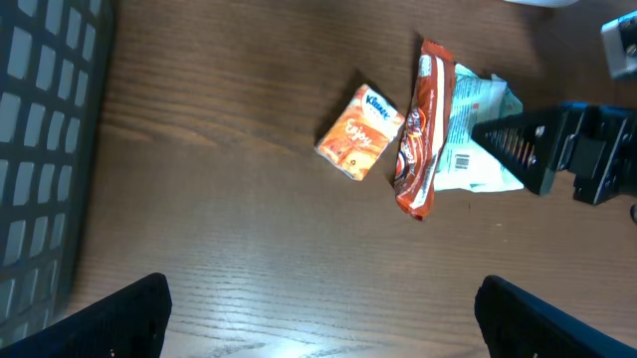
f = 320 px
nearer the camera, the spot at pixel (80, 113) or the spot at pixel (206, 338): the spot at pixel (80, 113)
nearer the camera, the spot at pixel (250, 276) or the spot at pixel (54, 247): the spot at pixel (54, 247)
nearer the camera, the spot at pixel (380, 234) or the spot at pixel (32, 304): the spot at pixel (32, 304)
the spot at pixel (267, 171) camera range: 30.7 centimetres
the spot at pixel (380, 234) distance from the spot at pixel (80, 113): 27.4 centimetres
